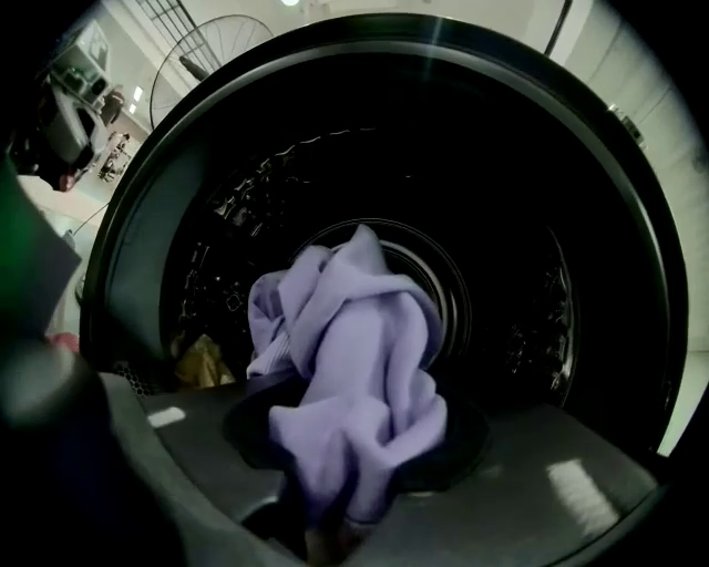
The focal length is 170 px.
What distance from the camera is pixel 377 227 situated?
0.497 m

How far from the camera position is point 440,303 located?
0.462m

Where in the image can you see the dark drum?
(521, 298)

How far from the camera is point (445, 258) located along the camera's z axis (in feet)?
1.487

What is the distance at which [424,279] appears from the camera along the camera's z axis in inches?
19.14
